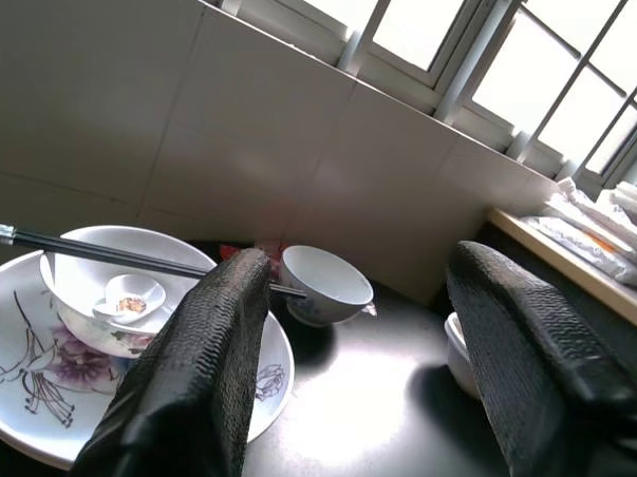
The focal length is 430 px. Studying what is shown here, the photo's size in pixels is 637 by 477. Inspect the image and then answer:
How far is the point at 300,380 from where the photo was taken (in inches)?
15.10

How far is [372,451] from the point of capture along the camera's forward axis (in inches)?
13.74

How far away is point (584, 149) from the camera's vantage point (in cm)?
87.8

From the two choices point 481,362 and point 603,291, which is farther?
point 603,291

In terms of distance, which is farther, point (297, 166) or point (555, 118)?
point (555, 118)

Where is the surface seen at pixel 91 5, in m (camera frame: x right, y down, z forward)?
(-0.208, -0.214, 0.390)

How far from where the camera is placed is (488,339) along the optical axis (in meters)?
0.079

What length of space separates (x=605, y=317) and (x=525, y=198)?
0.270m

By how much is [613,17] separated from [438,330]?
0.632 m

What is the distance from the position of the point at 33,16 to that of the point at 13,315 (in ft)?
0.893

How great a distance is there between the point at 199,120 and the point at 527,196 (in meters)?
0.599

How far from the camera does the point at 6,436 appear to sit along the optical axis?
20.0cm

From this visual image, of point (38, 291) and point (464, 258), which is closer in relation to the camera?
point (464, 258)

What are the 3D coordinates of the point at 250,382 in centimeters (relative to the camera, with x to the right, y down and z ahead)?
(-1.2, 2.6, 7.9)

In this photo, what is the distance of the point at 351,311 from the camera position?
1.464ft

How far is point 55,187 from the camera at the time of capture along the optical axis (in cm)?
46.7

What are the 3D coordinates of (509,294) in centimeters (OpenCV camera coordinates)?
(3.3, 1.0, 7.3)

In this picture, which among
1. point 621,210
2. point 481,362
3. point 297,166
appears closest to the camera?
point 481,362

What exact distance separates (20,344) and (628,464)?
0.316m

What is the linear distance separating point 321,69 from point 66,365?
398 millimetres

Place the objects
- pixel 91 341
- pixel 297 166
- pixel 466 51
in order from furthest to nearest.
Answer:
1. pixel 466 51
2. pixel 297 166
3. pixel 91 341

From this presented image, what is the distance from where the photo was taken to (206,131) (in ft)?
1.612

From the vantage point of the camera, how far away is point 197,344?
0.062 m
